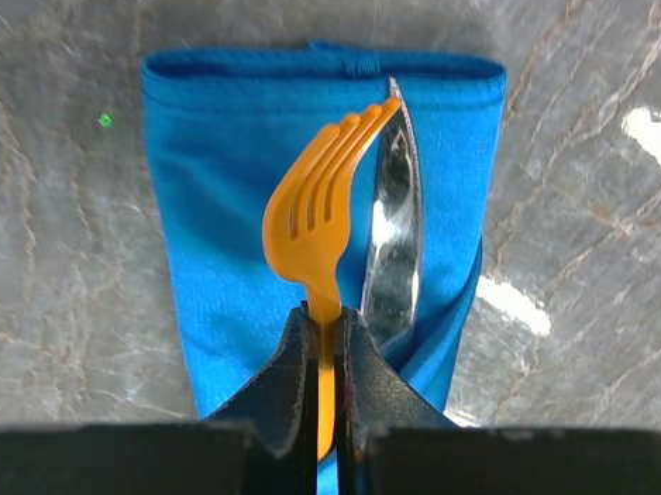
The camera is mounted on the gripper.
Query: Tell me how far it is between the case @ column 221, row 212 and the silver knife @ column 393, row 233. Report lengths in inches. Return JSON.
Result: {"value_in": 2}
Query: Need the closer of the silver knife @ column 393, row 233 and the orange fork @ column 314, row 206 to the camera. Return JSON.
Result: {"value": "orange fork"}
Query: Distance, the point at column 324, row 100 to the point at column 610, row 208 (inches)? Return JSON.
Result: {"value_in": 4}
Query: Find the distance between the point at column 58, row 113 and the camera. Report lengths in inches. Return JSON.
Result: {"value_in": 6}
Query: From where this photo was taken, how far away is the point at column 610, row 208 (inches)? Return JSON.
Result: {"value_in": 7}
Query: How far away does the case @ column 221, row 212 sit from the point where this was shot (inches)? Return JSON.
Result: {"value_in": 6}
